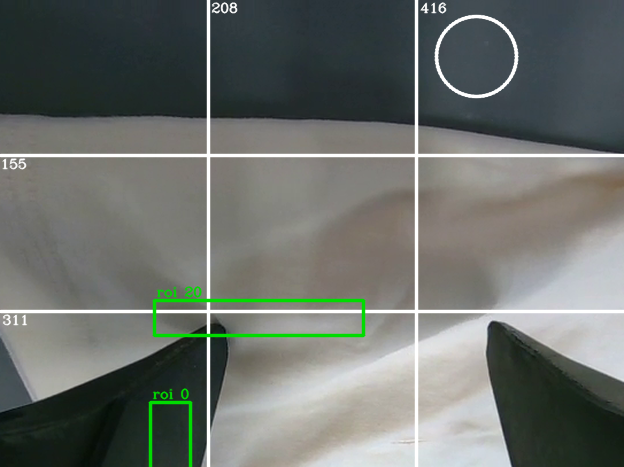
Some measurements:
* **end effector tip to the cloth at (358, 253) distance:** 0.030 m
